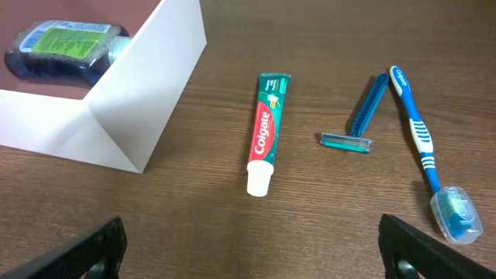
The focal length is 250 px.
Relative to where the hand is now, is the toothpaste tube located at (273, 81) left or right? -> right
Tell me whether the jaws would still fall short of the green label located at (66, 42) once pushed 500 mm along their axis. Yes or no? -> no
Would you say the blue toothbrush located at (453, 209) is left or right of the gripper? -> right
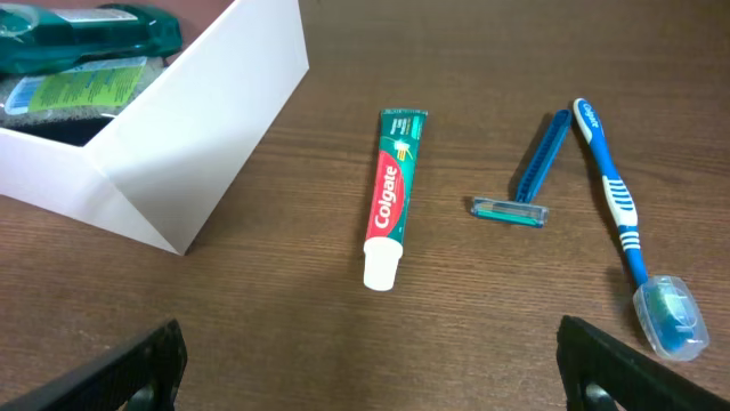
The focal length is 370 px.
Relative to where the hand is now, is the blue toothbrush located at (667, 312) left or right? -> right
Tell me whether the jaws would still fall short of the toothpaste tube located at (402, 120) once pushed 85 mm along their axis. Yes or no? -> yes
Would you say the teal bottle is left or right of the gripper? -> left
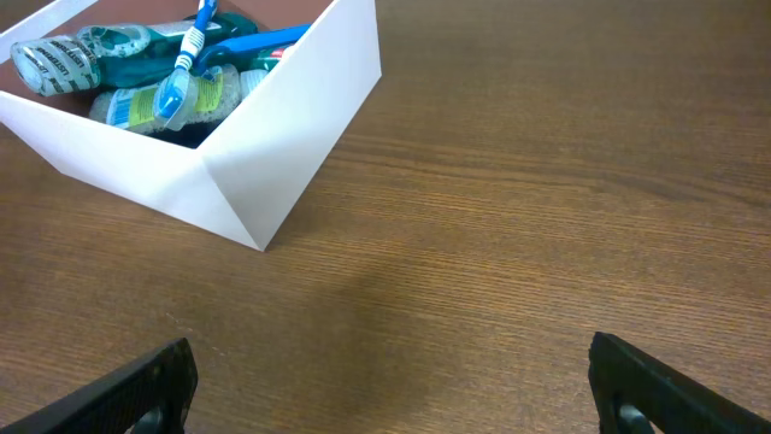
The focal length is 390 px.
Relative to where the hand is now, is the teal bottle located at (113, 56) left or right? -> left
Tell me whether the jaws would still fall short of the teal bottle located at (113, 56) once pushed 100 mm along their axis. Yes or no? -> yes
